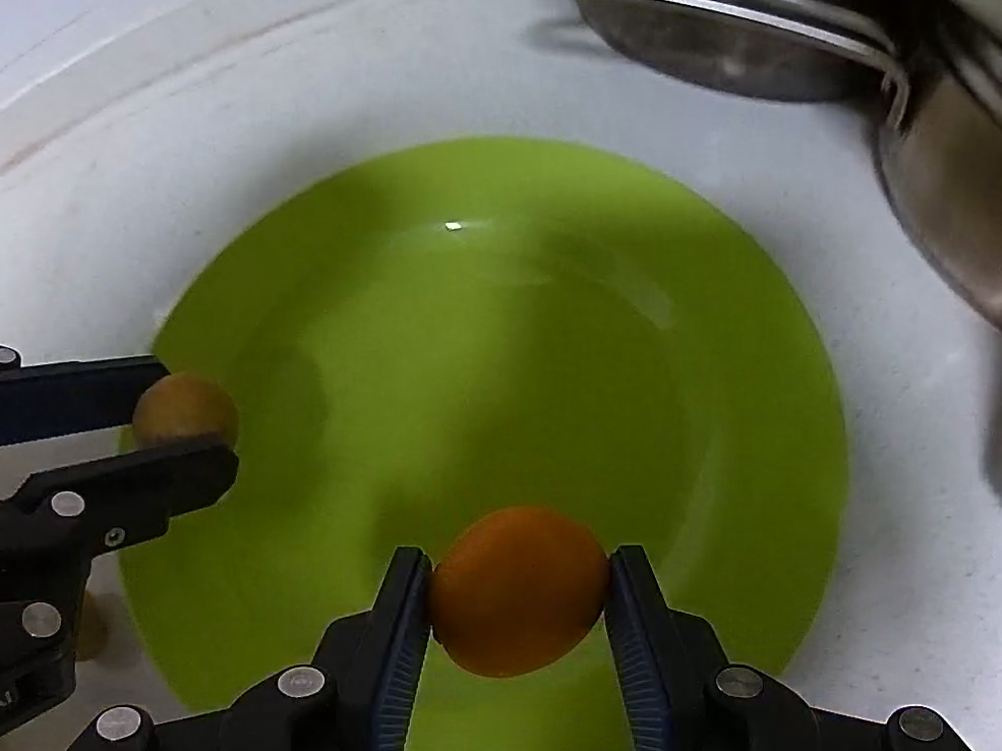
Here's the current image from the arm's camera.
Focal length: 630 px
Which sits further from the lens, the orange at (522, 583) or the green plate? green plate
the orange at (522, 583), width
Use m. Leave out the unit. 0.030
